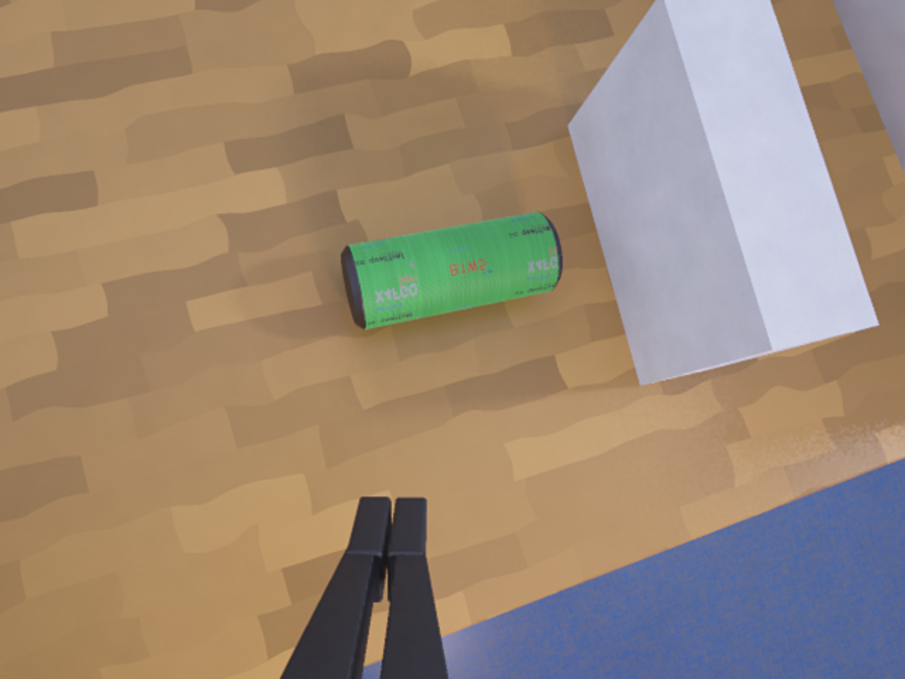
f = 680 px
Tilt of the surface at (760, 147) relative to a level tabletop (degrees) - 0°
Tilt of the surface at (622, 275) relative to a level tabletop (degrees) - 90°
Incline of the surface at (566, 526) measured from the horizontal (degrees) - 0°
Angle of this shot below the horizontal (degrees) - 75°
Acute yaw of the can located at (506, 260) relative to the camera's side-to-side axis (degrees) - 14°
